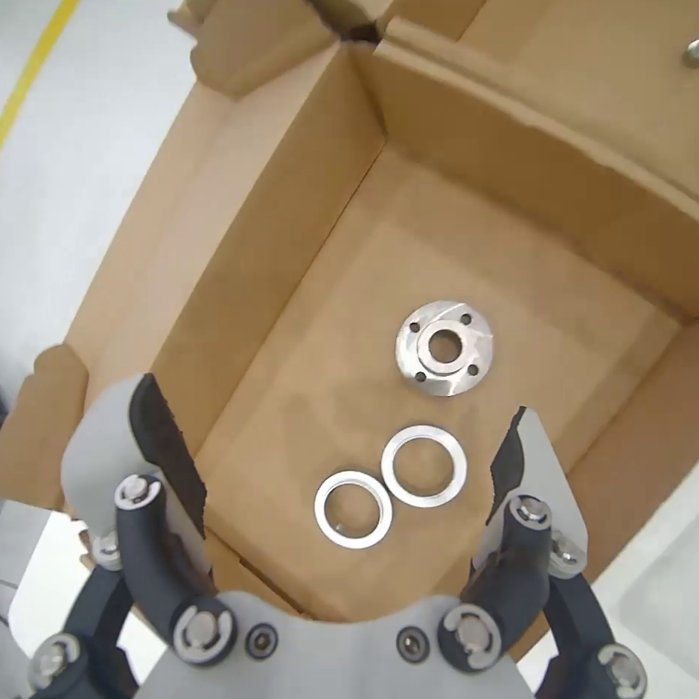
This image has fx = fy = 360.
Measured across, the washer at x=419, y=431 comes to 4.9cm.
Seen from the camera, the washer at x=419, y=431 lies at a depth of 21.1cm.
